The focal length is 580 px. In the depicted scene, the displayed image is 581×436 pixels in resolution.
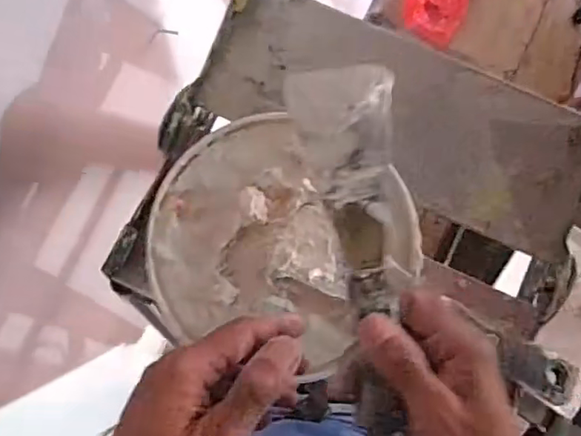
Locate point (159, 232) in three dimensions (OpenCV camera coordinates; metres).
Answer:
(-0.087, 0.010, 0.388)

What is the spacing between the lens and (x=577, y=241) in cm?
124.9

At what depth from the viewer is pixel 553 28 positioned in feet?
7.079

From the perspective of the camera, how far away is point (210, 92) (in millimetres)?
408

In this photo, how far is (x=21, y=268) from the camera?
584 mm

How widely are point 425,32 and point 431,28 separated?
1.10 inches

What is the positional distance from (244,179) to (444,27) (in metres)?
1.940

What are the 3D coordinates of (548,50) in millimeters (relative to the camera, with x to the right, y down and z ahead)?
(987, -641, 2168)

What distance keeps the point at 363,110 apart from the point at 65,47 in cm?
29.5

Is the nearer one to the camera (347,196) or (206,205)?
(347,196)

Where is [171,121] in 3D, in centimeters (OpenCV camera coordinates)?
(-8.0, -6.5, 39.1)

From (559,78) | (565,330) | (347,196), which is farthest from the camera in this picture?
(559,78)

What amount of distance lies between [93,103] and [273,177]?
258mm

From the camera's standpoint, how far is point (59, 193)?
0.586 metres

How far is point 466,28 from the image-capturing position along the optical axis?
2.185m

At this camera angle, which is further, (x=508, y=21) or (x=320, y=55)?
(x=508, y=21)

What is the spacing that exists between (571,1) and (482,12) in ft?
1.088

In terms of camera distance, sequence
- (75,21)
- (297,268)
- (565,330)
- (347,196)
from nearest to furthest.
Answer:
1. (347,196)
2. (297,268)
3. (75,21)
4. (565,330)

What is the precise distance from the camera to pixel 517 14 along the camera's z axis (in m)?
2.170

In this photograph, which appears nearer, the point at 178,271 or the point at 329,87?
the point at 329,87

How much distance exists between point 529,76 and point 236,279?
213.2cm

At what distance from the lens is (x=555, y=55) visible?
85.13 inches

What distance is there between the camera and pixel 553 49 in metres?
2.164
